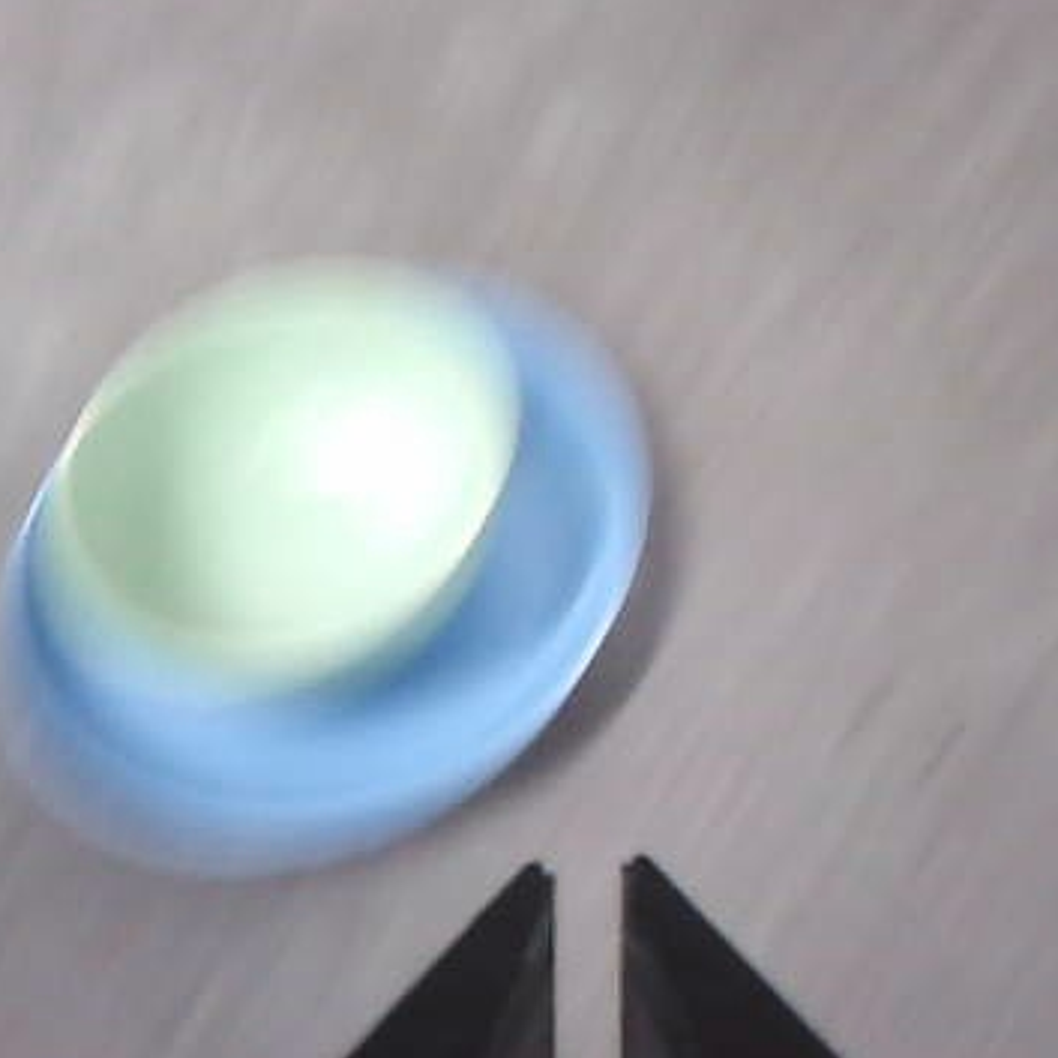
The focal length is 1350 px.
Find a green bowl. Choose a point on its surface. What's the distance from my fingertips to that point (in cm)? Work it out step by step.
Where the fingertips would meet: at (592, 907), depth ≈ 12.3 cm
Green bowl: at (280, 481), depth ≈ 45.1 cm
Forward = object depth - fingertip depth = 45.1 - 12.3 = 32.8 cm
Right of the fingertips ≈ -10.2 cm
Down from the fingertips ≈ -6.4 cm
Distance = √(forward² + right² + down²) = √(32.8² + (-10.2)² + (-6.4)²) = 34.9 cm
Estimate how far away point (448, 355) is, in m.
0.418
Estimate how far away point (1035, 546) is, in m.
0.426
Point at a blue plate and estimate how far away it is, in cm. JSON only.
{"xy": [235, 789], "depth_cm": 39.2}
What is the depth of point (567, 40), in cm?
58.7
